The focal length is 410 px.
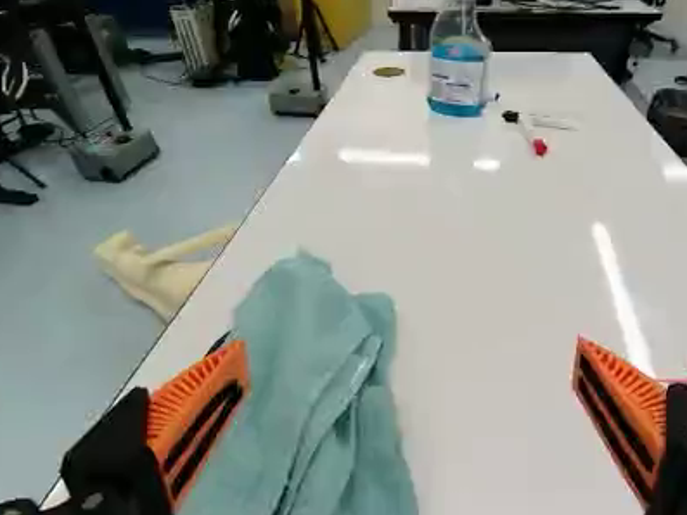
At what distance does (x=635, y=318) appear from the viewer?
0.343 m

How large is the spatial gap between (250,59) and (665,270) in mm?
3615

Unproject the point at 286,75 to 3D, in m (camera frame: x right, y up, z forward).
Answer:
(-0.449, 1.508, 3.548)

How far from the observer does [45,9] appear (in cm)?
195.0

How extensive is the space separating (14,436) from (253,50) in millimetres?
3034

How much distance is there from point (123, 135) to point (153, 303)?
139.1 cm

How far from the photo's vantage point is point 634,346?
321 mm

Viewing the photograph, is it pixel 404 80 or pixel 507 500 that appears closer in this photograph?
pixel 507 500

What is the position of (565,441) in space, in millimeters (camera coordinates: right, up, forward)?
(154, -129, 268)

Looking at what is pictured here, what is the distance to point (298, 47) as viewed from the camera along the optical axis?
4020 mm

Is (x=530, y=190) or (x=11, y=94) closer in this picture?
(x=530, y=190)

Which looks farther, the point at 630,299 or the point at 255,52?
the point at 255,52

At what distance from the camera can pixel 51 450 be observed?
1.182 meters

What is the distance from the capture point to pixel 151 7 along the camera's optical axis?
168.75 inches

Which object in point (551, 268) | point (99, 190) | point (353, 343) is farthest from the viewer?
point (99, 190)

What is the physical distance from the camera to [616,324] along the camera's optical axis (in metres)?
0.341

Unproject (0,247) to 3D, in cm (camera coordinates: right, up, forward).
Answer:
(-142.0, 3.8, 195.8)

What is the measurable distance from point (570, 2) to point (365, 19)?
3.268 m

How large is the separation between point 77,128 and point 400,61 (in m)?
2.549

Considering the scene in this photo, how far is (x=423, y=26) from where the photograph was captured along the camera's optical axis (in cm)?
178.1

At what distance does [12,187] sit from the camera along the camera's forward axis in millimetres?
2393

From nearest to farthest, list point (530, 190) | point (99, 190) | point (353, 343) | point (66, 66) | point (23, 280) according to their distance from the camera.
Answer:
point (353, 343) < point (530, 190) < point (23, 280) < point (99, 190) < point (66, 66)

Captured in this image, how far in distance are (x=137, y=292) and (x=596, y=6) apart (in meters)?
2.489
